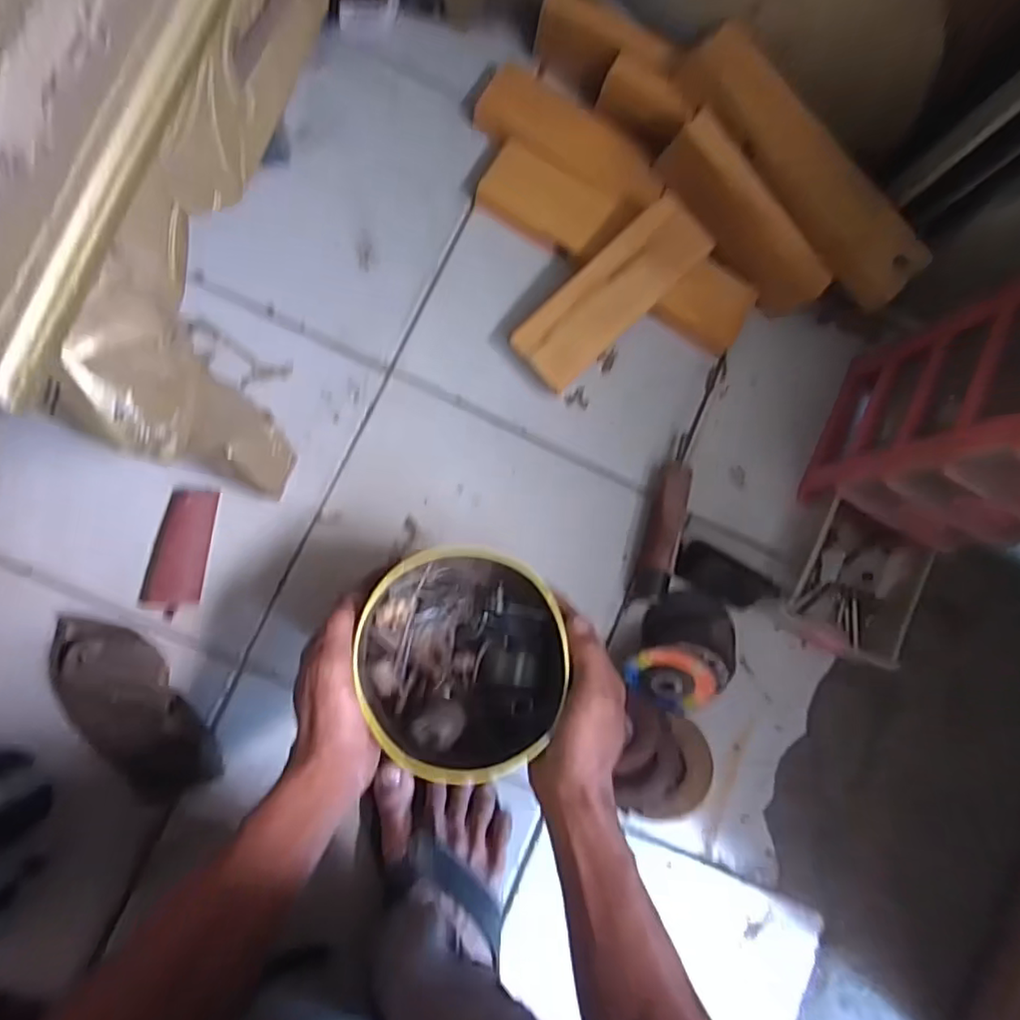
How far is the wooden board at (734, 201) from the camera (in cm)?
58.1
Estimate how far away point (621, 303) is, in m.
0.557
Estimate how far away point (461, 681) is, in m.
0.403
